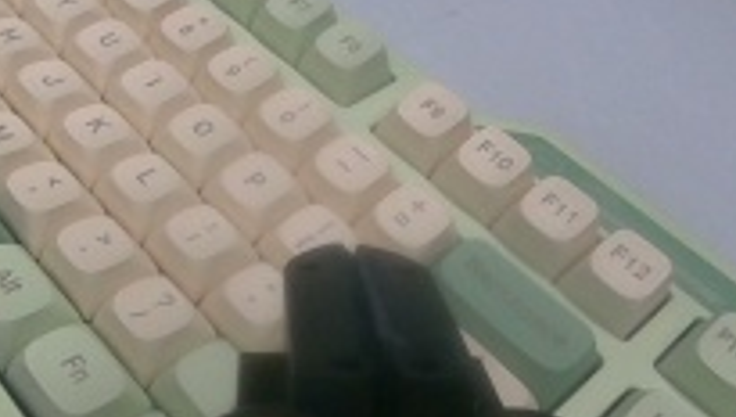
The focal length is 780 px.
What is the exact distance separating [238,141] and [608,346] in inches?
3.55

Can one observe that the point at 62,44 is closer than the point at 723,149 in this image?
Yes

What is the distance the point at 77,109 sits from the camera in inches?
6.91

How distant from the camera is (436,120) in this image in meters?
0.187

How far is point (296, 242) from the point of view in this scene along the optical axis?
161mm

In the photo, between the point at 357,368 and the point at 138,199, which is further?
the point at 138,199

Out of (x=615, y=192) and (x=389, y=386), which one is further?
(x=615, y=192)

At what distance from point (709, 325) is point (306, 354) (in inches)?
4.44

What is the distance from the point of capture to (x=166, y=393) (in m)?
0.134

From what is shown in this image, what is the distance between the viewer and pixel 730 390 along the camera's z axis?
15.4 centimetres

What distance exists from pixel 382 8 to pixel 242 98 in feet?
0.384

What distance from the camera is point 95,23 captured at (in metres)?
0.192

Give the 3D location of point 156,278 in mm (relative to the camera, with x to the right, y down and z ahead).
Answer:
(-41, 13, 147)

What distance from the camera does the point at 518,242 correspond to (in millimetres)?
173

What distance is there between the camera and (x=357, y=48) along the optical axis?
0.198m

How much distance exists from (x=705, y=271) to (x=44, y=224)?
0.144 metres

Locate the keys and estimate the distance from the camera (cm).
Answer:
(120, 131), 17.1 cm

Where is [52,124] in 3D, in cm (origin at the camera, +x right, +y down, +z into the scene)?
(-7.1, -1.9, 17.1)
